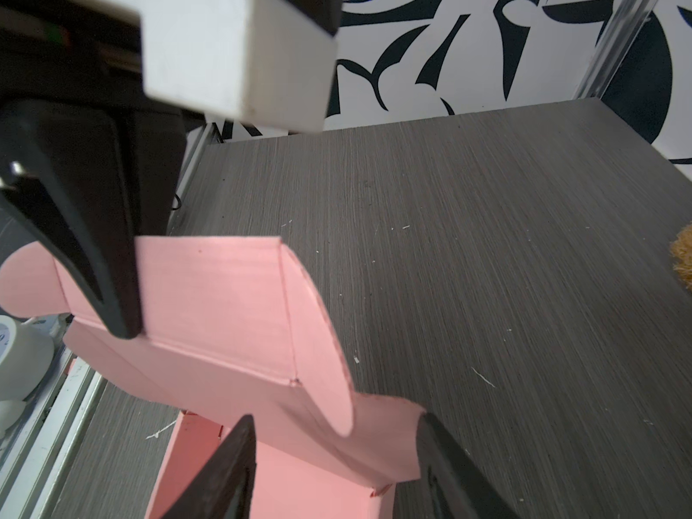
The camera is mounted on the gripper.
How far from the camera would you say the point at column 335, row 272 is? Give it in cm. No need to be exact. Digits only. 35
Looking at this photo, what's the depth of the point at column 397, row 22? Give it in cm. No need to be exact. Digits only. 49
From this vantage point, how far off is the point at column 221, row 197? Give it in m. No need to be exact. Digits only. 0.45
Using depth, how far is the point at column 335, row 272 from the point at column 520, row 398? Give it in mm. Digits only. 214
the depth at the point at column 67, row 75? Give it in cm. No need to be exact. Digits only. 8
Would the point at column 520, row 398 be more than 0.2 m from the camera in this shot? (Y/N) Y
